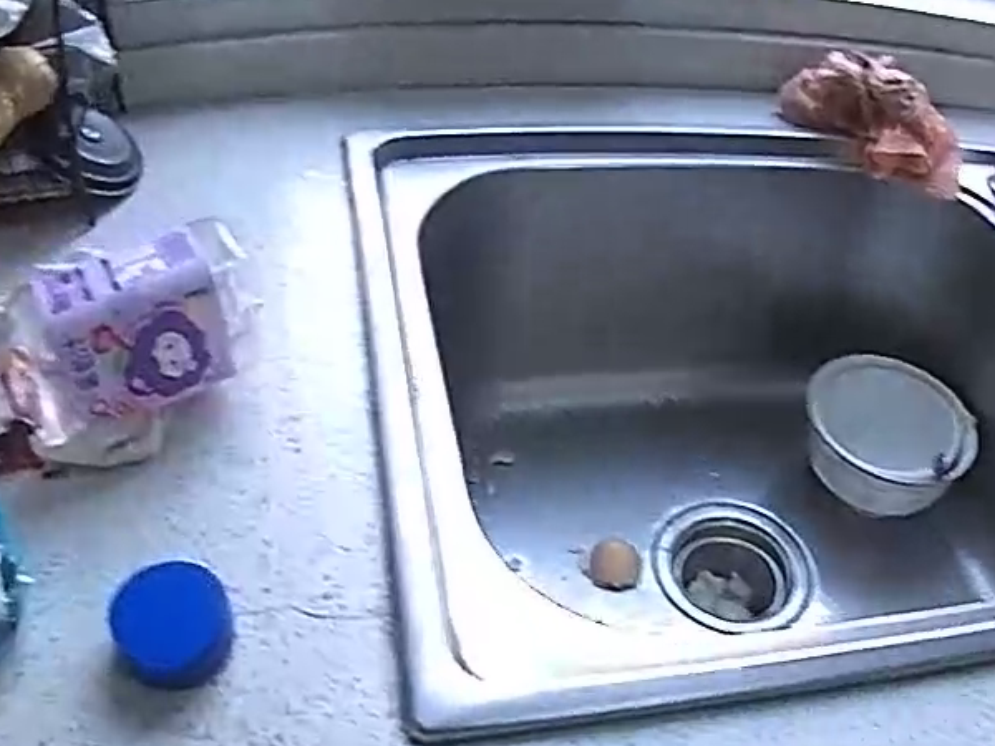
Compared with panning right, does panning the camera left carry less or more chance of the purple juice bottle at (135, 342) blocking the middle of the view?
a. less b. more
b

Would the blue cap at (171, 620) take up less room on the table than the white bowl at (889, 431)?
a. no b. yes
b

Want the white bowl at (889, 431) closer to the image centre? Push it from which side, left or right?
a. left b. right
b

